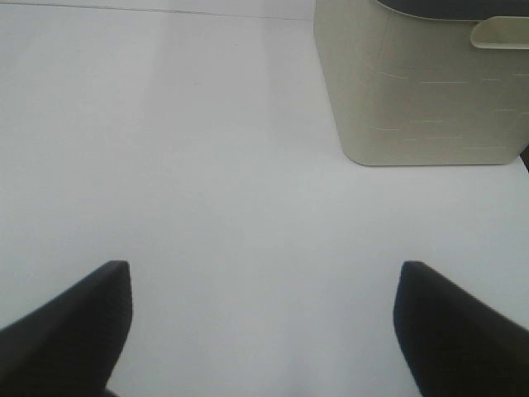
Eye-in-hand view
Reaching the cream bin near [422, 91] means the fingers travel 6 in to the right, 1 in up and 12 in forward.
